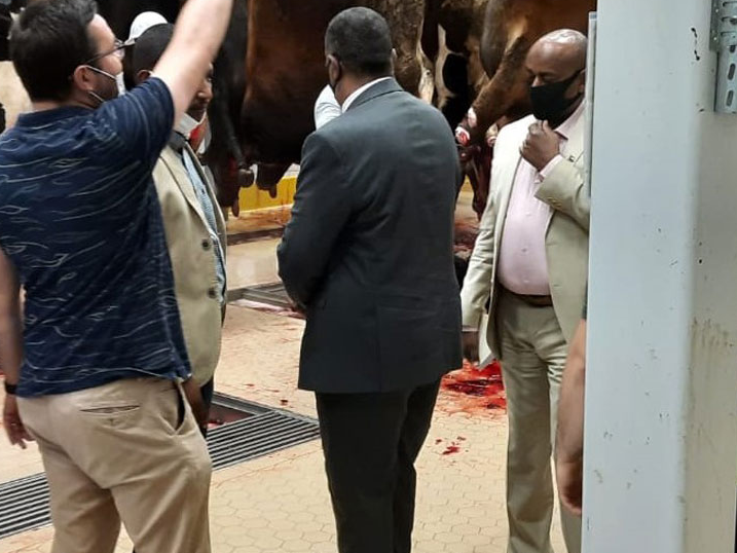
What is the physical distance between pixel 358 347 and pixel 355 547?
53 centimetres

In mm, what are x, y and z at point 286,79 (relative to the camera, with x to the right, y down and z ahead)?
(-453, -1084, 6144)

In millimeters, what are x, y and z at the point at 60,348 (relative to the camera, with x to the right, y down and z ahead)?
(-619, 145, 2231)

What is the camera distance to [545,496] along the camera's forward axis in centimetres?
330

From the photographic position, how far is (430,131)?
9.45 feet

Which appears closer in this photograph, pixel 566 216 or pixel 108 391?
pixel 108 391

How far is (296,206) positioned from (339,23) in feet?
1.62

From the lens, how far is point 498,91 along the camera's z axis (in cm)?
596

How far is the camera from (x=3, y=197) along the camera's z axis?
7.01 ft

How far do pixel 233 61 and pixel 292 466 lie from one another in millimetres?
2700

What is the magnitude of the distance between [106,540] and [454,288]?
112cm

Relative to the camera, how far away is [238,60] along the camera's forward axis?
6294 mm

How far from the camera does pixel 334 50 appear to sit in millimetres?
2888

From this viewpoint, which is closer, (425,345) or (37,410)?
(37,410)

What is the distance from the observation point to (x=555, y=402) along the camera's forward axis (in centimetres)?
314

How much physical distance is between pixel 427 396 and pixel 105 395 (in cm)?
106

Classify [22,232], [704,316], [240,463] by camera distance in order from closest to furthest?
[704,316]
[22,232]
[240,463]

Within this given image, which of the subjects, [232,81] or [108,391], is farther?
[232,81]

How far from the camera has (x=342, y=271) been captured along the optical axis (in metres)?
2.85

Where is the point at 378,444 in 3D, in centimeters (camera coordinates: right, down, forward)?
(3, 43, 287)

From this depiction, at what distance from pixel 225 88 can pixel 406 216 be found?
372 centimetres

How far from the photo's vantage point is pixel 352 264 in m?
2.84

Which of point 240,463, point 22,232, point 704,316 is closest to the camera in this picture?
point 704,316
